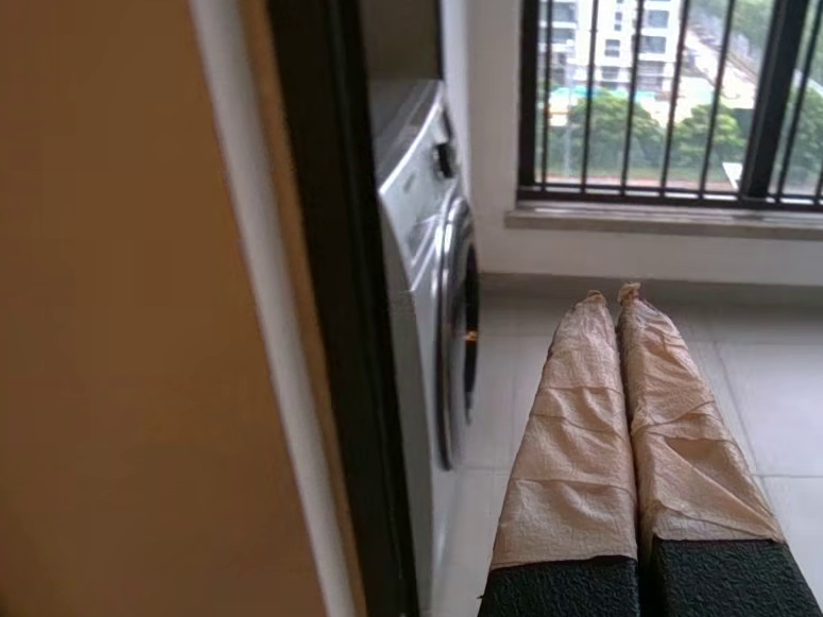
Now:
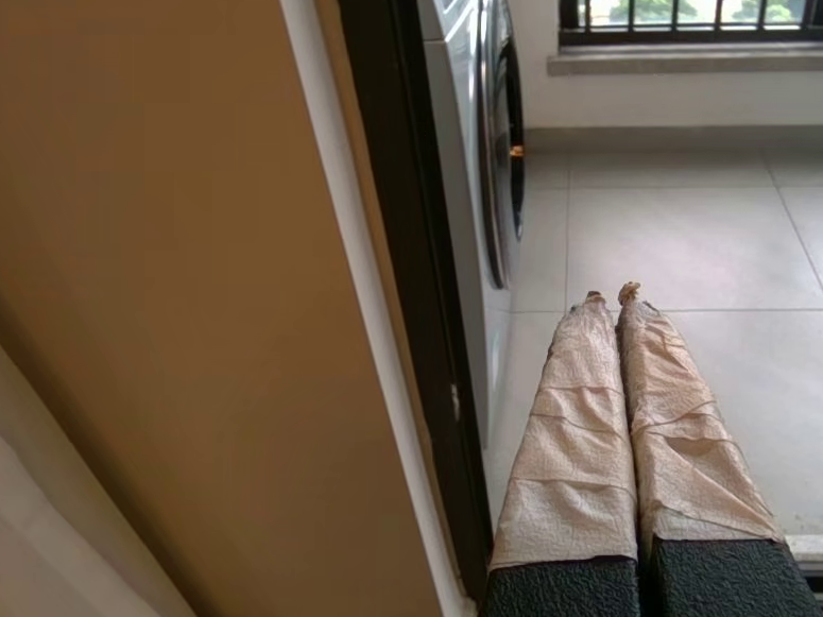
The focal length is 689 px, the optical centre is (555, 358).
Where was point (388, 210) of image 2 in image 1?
[353, 480]
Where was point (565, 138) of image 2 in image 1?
[516, 283]
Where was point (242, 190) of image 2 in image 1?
[224, 488]
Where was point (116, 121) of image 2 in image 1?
[114, 431]
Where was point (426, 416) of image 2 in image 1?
out of view
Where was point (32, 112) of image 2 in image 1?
[36, 417]
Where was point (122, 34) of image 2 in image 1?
[132, 377]
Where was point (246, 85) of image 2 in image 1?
[239, 420]
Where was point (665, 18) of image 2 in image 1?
[615, 182]
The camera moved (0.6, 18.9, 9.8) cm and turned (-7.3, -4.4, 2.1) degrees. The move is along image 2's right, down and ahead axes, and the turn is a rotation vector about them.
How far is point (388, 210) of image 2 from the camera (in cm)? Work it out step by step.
In image 1: (353, 480)
Lens distortion: small
With the camera's turn undone = (353, 480) rotated by (7.3, 4.4, -2.1) degrees = (415, 396)
Shift in y = 396 - 210 = 186 px
Pixels from centre = 396 - 358 = 38 px
Depth = (focal length * move down - pixels from centre * move ahead) / shift = (689 * 18.9 - 38 * 9.8) / 186 = (13022.1 - 372.4) / 186 = 12649.7 / 186 = 68.0 cm
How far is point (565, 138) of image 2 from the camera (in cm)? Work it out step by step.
In image 1: (516, 283)
Lens distortion: small
With the camera's turn undone = (516, 283) rotated by (7.3, 4.4, -2.1) degrees = (564, 193)
Shift in y = 193 - 138 = 55 px
Pixels from centre = 193 - 358 = -165 px
Depth = (focal length * move down - pixels from centre * move ahead) / shift = (689 * 18.9 - (-165) * 9.8) / 55 = (13022.1 - (-1617)) / 55 = 14639.1 / 55 = 266.2 cm
